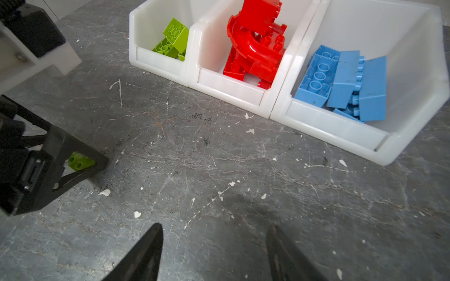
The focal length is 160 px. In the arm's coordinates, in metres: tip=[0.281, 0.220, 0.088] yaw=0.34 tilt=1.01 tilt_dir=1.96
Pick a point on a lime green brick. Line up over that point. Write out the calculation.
Lime green brick: pixel (175, 32)
Where the gripper would land: (220, 234)
Offset right in the image ≈ -0.066 m
Offset up in the image ≈ 0.267 m
Image right, in the arm's axes = (cos(yaw), sin(yaw)) = (cos(0.34), sin(0.34)) = (0.943, 0.333)
Image up, in the arm's axes = (-sin(yaw), cos(yaw)) = (-0.333, 0.943)
Move = offset right * image right + offset up * image up = -0.066 * (0.943, 0.333) + 0.267 * (-0.333, 0.943) = (-0.151, 0.230) m
Target = tip + move = (0.281, 0.220) + (-0.151, 0.230) = (0.130, 0.450) m
Distance to move = sqrt((-0.151)^2 + 0.230^2) = 0.275 m
Lined up to begin with (within 0.02 m)? 0.275 >= 0.02, so no
